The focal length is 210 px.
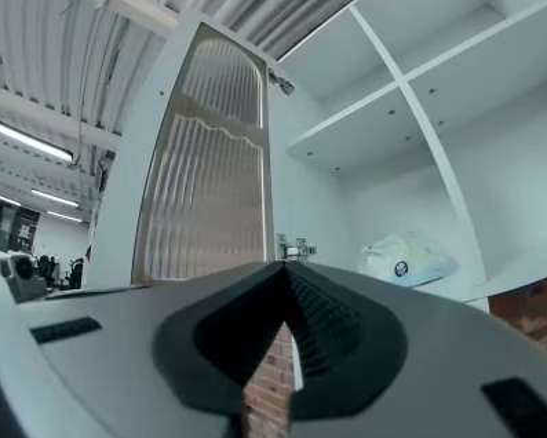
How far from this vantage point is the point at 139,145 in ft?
0.802

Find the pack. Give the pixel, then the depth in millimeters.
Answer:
(407, 259), 303 millimeters

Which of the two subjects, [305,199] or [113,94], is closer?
[305,199]

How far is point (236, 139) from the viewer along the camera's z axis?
36.1 centimetres

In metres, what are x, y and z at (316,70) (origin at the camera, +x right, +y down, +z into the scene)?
(0.136, -0.464, 0.541)

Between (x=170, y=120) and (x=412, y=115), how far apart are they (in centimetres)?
44.9

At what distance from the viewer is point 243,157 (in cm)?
36.4

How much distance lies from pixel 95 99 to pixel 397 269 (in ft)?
9.406

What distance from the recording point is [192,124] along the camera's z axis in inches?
11.99

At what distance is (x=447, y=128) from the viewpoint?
0.369 m

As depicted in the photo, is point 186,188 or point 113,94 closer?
point 186,188

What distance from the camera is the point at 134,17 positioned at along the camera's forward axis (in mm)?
814

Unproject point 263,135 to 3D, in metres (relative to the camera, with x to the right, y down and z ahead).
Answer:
(-0.022, -0.172, 0.410)

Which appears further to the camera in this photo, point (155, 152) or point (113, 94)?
point (113, 94)

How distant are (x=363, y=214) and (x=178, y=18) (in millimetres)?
1712

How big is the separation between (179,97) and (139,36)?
1.718 meters

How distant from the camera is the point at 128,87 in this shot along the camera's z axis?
159.5 centimetres

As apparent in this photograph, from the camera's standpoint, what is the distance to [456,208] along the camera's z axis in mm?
205
